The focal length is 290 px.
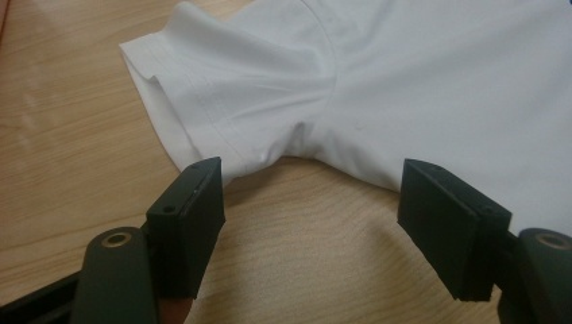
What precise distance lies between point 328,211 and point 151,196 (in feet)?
0.234

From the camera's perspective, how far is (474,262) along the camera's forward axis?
6.2 centimetres

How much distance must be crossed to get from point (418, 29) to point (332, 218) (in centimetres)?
14.1

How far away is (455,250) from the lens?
67 mm

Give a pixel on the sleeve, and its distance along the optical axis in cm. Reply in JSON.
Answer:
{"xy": [223, 87], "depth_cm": 13.6}

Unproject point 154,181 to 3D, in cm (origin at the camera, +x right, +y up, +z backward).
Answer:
(-5.5, -0.8, -12.2)

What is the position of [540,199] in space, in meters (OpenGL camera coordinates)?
(0.102, -0.015, -0.117)

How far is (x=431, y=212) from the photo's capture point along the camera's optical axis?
0.076 meters

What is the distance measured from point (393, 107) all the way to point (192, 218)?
0.373ft

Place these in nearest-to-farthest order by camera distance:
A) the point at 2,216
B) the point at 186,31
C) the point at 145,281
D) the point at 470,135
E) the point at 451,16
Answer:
the point at 145,281 → the point at 2,216 → the point at 470,135 → the point at 186,31 → the point at 451,16

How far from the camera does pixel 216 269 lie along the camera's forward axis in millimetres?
103

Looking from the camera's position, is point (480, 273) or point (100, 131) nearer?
point (480, 273)

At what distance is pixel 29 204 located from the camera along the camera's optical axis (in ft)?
0.383

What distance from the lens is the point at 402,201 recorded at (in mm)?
90

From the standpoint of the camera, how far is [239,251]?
106mm

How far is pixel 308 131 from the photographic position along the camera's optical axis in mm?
120

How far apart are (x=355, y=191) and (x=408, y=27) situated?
0.125 meters

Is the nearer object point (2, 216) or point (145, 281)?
point (145, 281)
